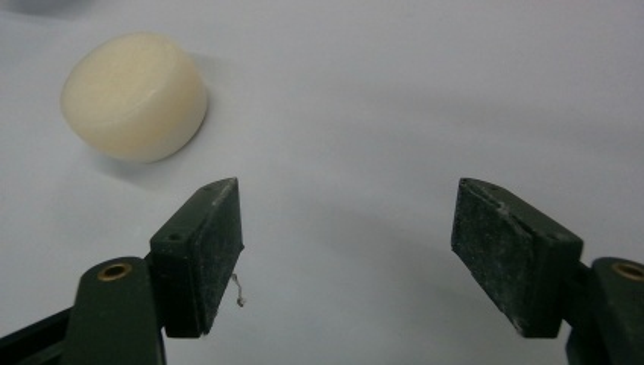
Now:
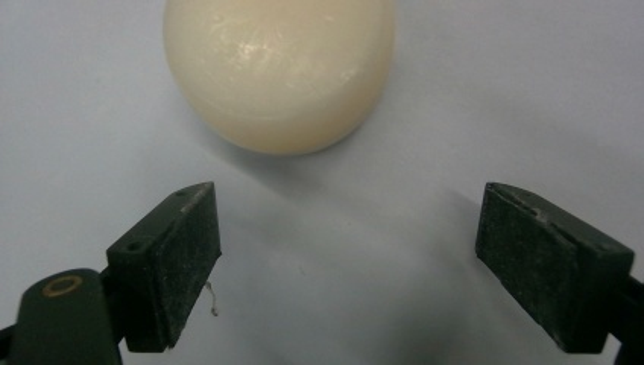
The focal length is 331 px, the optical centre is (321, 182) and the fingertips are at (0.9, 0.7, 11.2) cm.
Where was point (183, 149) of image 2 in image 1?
[85, 176]
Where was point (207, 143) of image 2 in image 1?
[98, 167]
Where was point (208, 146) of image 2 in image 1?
[102, 170]
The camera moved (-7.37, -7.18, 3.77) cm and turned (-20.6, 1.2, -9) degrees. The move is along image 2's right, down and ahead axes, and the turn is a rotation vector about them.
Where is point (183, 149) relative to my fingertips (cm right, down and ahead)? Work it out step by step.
Match in image 1: (85, 176)
Lens distortion: small
Without the rotation = (85, 176) rotated by (20.6, -1.2, 9) degrees = (64, 6)
Parallax in y = 6 − 149 = -143 px
Pixels from centre = 6 − 182 = -176 px
Depth = (focal length × move down − pixels from centre × move ahead) / parallax = (331 × (-7.18) − (-176) × 3.77) / (-143) = (-2376.58 − (-663.52)) / (-143) = -1713.06 / (-143) = 12.0 cm
Right of the camera = (x − centre x) × depth / focal length = (183 − 321) × 12.0 / 331 = -5.0 cm
Down from the camera = (y − centre y) × depth / focal length = (149 − 182) × 12.0 / 331 = -1.2 cm
Offset = (right, down, depth) − fingertips = (-5.0, -1.2, 12.0) − (0.9, 0.7, 11.2) = (-5.9, -1.9, 0.8) cm
Between the fingers? no
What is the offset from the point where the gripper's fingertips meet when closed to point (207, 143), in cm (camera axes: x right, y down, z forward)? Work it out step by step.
Match in image 1: (98, 167)
Lens distortion: small
Without the rotation = (98, 167) rotated by (20.6, -1.2, 9) degrees = (78, -2)
Parallax in y = -2 − 143 = -145 px
Pixels from centre = -2 − 182 = -184 px
Depth = (focal length × move down − pixels from centre × move ahead) / parallax = (331 × (-7.18) − (-184) × 3.77) / (-145) = (-2376.58 − (-693.68)) / (-145) = -1682.9 / (-145) = 11.6 cm
Right of the camera = (x − centre x) × depth / focal length = (207 − 321) × 11.6 / 331 = -4.0 cm
Down from the camera = (y − centre y) × depth / focal length = (143 − 182) × 11.6 / 331 = -1.4 cm
Offset = (right, down, depth) − fingertips = (-4.0, -1.4, 11.6) − (0.9, 0.7, 11.2) = (-4.9, -2.1, 0.4) cm
Between the fingers? maybe
